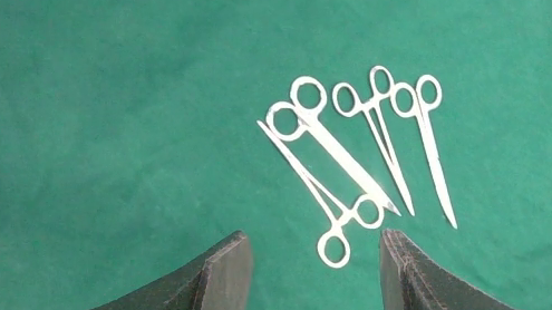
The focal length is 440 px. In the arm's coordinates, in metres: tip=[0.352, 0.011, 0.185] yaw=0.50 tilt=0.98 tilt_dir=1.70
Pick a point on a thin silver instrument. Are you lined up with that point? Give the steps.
Thin silver instrument: at (312, 184)
Going straight down, the gripper lands at: (205, 215)
Error right in the image ≈ 0.080 m
Error up in the image ≈ 0.021 m
Image right, in the arm's axes = (cos(yaw), sin(yaw)) = (cos(0.50), sin(0.50)) = (0.878, 0.479)
Image up, in the arm's axes = (-sin(yaw), cos(yaw)) = (-0.479, 0.878)
Move = error right × image right + error up × image up = 0.080 × (0.878, 0.479) + 0.021 × (-0.479, 0.878) = (0.060, 0.057) m
Target = tip + move = (0.352, 0.011) + (0.060, 0.057) = (0.412, 0.068) m
Length of the move = √(0.060² + 0.057²) = 0.083 m
Lined up (within 0.02 m)? 0.083 ≥ 0.02, so no
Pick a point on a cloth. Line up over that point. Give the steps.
Cloth: at (138, 37)
Going straight down, the gripper lands at: (205, 215)
Error right in the image ≈ -0.042 m
Error up in the image ≈ 0.113 m
Image right, in the arm's axes = (cos(yaw), sin(yaw)) = (cos(0.50), sin(0.50)) = (0.878, 0.479)
Image up, in the arm's axes = (-sin(yaw), cos(yaw)) = (-0.479, 0.878)
Move = error right × image right + error up × image up = -0.042 × (0.878, 0.479) + 0.113 × (-0.479, 0.878) = (-0.091, 0.079) m
Target = tip + move = (0.352, 0.011) + (-0.091, 0.079) = (0.261, 0.090) m
Length of the move = √((-0.091)² + 0.079²) = 0.121 m
Lined up to begin with (within 0.02 m)? 0.121 ≥ 0.02, so no
